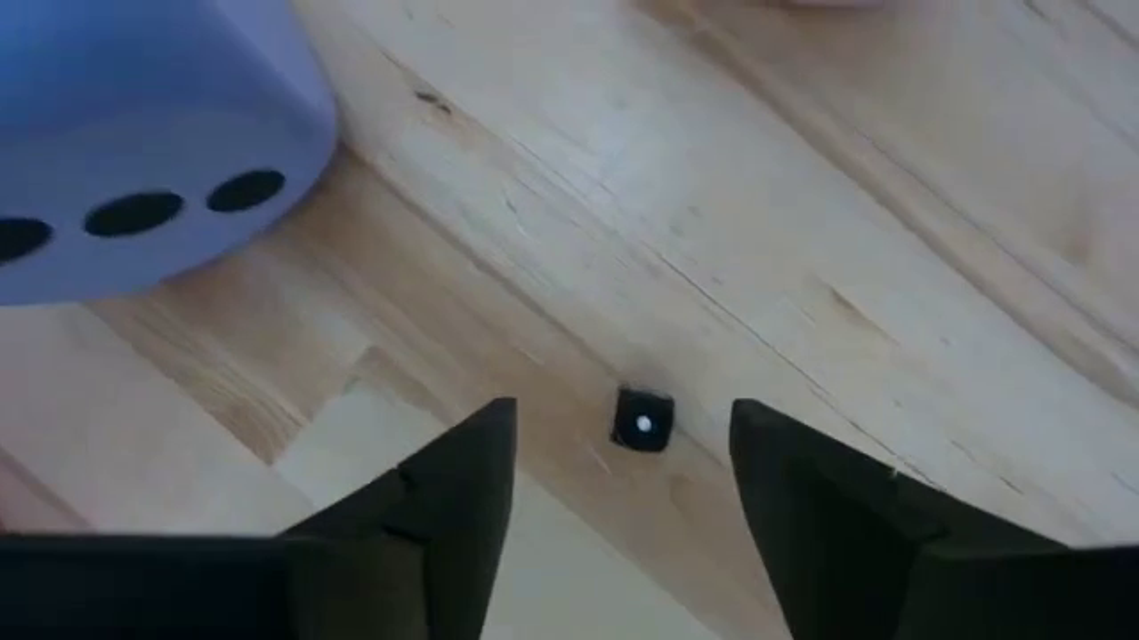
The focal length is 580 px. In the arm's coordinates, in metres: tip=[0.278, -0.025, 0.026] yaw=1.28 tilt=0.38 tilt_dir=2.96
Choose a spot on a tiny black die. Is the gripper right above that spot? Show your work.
Tiny black die: at (639, 422)
Spot straight below the gripper: (619, 400)
Offset right in the picture ≈ 0.006 m
Offset up in the picture ≈ -0.005 m
Picture right, in the arm's axes = (cos(yaw), sin(yaw)) = (cos(1.28), sin(1.28)) = (0.287, 0.958)
Picture up, in the arm's axes = (-sin(yaw), cos(yaw)) = (-0.958, 0.287)
Move = offset right * picture right + offset up * picture up = 0.006 * (0.287, 0.958) + (-0.005) * (-0.958, 0.287) = (0.007, 0.004) m
Goal = tip + move = (0.278, -0.025) + (0.007, 0.004) = (0.285, -0.021) m
Length of the move = sqrt(0.007^2 + 0.004^2) = 0.008 m
Lined up (within 0.02 m)? 0.008 < 0.02, so yes
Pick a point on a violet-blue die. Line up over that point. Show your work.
Violet-blue die: at (125, 144)
Spot straight below the gripper: (619, 400)
Offset right in the picture ≈ -0.080 m
Offset up in the picture ≈ 0.047 m
Picture right, in the arm's axes = (cos(yaw), sin(yaw)) = (cos(1.28), sin(1.28)) = (0.287, 0.958)
Picture up, in the arm's axes = (-sin(yaw), cos(yaw)) = (-0.958, 0.287)
Move = offset right * picture right + offset up * picture up = -0.080 * (0.287, 0.958) + 0.047 * (-0.958, 0.287) = (-0.068, -0.063) m
Goal = tip + move = (0.278, -0.025) + (-0.068, -0.063) = (0.210, -0.088) m
Length of the move = sqrt((-0.068)^2 + (-0.063)^2) = 0.093 m
Lined up already (within 0.02 m)? 0.093 >= 0.02, so no
